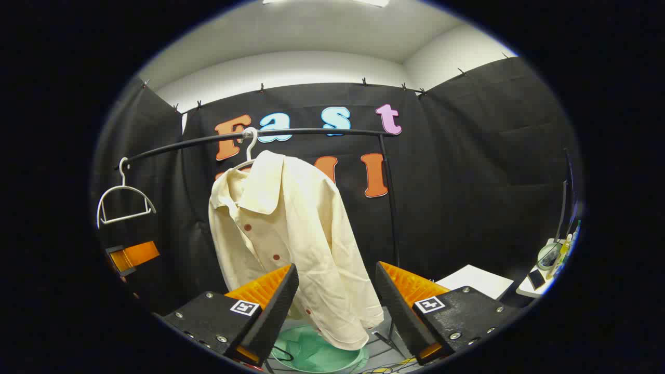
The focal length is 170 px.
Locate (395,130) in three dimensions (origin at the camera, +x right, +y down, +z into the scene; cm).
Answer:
(45.5, -51.3, 110.0)

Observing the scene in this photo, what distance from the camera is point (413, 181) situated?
1.103 metres

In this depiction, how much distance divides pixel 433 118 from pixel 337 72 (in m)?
0.996

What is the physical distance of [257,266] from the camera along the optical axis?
38.6 centimetres

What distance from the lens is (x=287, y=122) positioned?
1013 millimetres

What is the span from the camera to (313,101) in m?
1.045

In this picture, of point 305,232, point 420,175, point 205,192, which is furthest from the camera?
point 420,175

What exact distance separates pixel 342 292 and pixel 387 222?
903mm

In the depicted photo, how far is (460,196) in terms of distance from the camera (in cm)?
96.8

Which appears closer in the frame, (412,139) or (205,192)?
(205,192)

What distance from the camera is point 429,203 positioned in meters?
1.111

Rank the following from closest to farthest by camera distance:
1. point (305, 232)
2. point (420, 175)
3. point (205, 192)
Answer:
point (305, 232), point (205, 192), point (420, 175)

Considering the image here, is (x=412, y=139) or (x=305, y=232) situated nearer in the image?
(x=305, y=232)

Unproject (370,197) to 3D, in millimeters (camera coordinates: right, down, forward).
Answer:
(238, 50, 1067)

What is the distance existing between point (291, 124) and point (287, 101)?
0.239m

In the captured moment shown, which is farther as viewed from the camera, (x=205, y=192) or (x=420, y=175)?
(x=420, y=175)

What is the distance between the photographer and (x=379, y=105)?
1104mm

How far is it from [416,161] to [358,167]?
0.468 m

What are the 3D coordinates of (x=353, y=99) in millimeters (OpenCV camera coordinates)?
(150, -784, 1083)

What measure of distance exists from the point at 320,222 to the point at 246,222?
6.27 inches

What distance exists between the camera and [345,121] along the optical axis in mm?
1059

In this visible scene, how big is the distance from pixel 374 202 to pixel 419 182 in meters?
0.391

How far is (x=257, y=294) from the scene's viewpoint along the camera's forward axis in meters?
0.085
